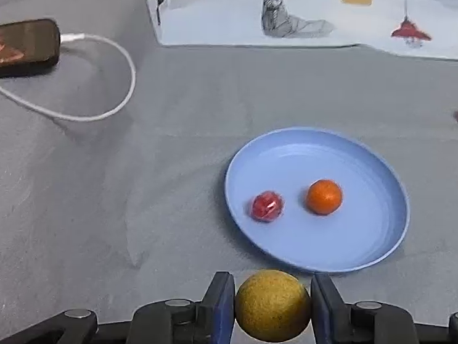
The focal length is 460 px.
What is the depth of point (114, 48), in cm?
41.9
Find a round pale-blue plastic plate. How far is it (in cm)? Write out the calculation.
Position in the image: (386, 221)
Endpoints: (224, 193), (408, 207)
Apparent span = sqrt((408 - 224)^2 + (207 - 193)^2) = 185 px
True span: about 19.9 cm
Distance = focal length * true span / apparent span = 460 * 19.9 / 185 = 49.5 cm
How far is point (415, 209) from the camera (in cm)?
51.1
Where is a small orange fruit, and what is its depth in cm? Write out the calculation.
Position in the image: (325, 196)
Endpoints: (306, 191), (341, 203)
Apparent span = sqrt((341 - 306)^2 + (203 - 191)^2) = 37 px
True span: about 3.9 cm
Distance = focal length * true span / apparent span = 460 * 3.9 / 37 = 48.5 cm
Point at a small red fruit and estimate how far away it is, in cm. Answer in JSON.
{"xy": [268, 205], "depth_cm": 45.7}
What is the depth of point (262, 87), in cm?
63.1
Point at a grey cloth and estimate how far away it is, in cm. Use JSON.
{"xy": [164, 144], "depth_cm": 52.4}
